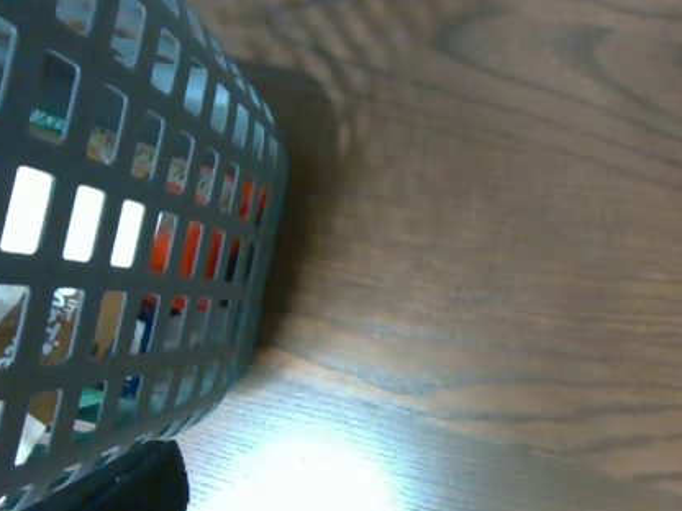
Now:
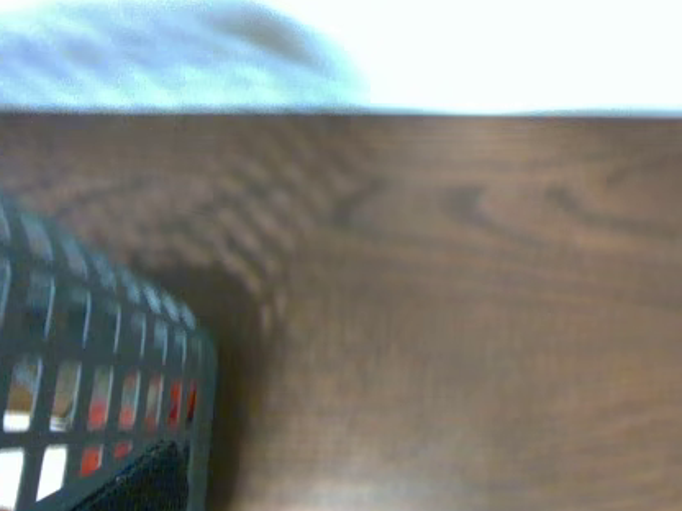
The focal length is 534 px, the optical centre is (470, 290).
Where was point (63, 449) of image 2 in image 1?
[140, 205]
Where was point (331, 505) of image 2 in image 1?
[385, 338]
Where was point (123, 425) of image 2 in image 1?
[197, 203]
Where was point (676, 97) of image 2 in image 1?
out of view
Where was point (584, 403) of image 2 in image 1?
[667, 289]
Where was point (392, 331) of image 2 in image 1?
[476, 175]
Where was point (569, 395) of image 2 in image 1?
[653, 278]
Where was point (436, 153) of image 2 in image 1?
out of view
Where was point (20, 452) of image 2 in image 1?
[100, 192]
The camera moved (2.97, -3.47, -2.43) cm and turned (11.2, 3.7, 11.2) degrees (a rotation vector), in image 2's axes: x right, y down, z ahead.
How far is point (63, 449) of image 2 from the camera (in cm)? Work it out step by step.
Same point in image 1: (140, 205)
Lens distortion: small
With the camera's turn undone = (140, 205) rotated by (-11.2, -3.7, -11.2) degrees = (90, 380)
Shift in y = 380 − 449 = -69 px
Pixels from centre = 380 − 290 = 90 px
Depth = (focal length × move down − pixels from centre × move ahead) / shift = (534 × (-3.47) − 90 × (-2.43)) / (-69) = (-1852.98 − (-218.7)) / (-69) = -1634.28 / (-69) = 23.7 cm
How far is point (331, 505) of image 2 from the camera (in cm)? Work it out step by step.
Same point in image 1: (385, 338)
Lens distortion: small
With the camera's turn undone = (385, 338) rotated by (-11.2, -3.7, -11.2) degrees = (367, 467)
Shift in y = 467 − 505 = -38 px
Pixels from centre = 467 − 290 = 177 px
Depth = (focal length × move down − pixels from centre × move ahead) / shift = (534 × (-3.47) − 177 × (-2.43)) / (-38) = (-1852.98 − (-430.11)) / (-38) = -1422.87 / (-38) = 37.4 cm
